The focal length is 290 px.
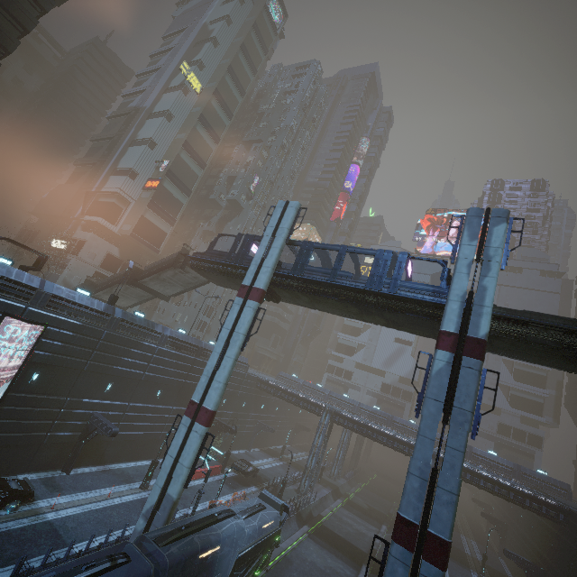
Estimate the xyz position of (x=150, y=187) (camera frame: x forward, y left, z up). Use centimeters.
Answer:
(4497, 2157, 1581)

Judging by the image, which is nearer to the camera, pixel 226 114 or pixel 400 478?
pixel 226 114

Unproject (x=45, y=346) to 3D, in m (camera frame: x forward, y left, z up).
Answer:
(21.91, 18.45, -4.42)

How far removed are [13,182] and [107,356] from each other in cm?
7936

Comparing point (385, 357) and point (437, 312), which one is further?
point (385, 357)

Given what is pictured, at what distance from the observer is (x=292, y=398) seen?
4447 cm

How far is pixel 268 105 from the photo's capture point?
70.6m

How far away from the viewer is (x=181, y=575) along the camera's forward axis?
1433 centimetres

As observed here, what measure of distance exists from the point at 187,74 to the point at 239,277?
4545 centimetres

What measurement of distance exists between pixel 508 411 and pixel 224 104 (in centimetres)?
8715

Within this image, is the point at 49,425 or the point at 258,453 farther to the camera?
the point at 258,453

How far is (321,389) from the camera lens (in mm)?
57812

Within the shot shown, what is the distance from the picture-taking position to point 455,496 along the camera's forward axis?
12.6m

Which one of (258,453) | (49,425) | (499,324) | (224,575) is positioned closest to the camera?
(499,324)

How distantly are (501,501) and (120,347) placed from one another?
69116 millimetres

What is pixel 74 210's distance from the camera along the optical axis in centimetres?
4597

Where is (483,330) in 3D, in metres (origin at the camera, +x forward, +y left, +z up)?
(14.75, -9.98, -2.14)

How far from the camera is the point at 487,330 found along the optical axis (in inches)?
581

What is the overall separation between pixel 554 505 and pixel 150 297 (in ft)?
160

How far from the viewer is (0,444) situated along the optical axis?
20672 mm

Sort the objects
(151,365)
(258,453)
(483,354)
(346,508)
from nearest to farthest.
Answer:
(483,354), (151,365), (346,508), (258,453)

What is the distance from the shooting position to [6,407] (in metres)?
20.7

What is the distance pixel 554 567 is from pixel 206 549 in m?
37.8
